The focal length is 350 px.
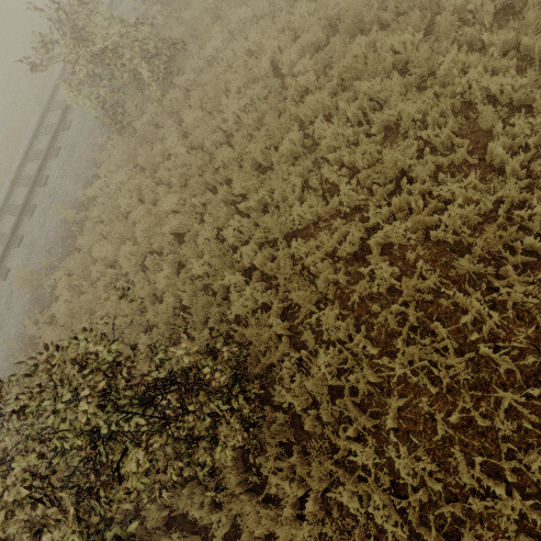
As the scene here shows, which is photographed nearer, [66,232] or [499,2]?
[499,2]

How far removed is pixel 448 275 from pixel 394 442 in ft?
8.16

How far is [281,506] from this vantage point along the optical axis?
5533 mm

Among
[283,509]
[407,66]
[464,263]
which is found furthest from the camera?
[407,66]

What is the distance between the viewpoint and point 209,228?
730 centimetres

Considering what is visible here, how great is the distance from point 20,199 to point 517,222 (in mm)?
13897

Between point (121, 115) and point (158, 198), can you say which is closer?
point (158, 198)

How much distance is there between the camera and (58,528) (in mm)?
3510

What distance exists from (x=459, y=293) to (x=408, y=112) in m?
3.17

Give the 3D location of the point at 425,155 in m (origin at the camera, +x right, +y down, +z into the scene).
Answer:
(2.59, -1.95, 5.72)

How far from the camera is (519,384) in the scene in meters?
4.12

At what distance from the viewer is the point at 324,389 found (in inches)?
220

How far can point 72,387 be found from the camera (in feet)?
11.3

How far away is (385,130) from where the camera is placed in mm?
6341

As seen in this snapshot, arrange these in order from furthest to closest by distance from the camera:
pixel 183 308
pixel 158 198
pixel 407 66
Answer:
1. pixel 158 198
2. pixel 183 308
3. pixel 407 66

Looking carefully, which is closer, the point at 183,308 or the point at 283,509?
the point at 283,509

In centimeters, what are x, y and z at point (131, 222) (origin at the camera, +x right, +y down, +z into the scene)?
(-353, -126, 883)

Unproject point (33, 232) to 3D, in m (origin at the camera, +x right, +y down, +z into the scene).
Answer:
(-7.27, -1.22, 10.74)

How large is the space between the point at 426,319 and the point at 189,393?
11.2 feet

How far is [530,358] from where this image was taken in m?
4.40

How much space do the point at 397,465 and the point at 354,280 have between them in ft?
8.67

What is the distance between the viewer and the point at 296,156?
23.7ft

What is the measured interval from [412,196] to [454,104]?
6.01ft
